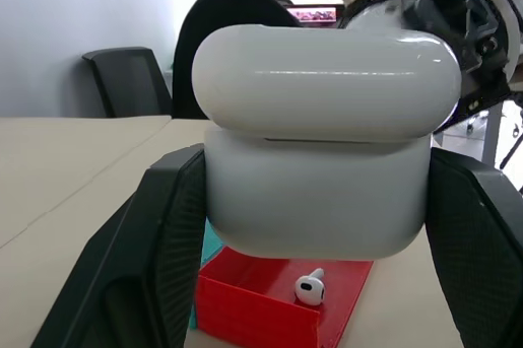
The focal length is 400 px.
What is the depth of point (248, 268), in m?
0.304
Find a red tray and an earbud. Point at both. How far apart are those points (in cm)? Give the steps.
Red tray: pixel (250, 308), depth ~ 22.9 cm
Earbud: pixel (309, 287), depth ~ 27.7 cm
Offset in the image plane ~ 3.7 cm
Depth offset = 27.7 - 22.9 = 4.8 cm
Straight-line distance = sqrt(offset in the image plane**2 + depth offset**2) = sqrt(3.7**2 + 4.8**2) = 6.1 cm
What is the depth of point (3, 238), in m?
0.382
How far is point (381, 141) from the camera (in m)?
0.083
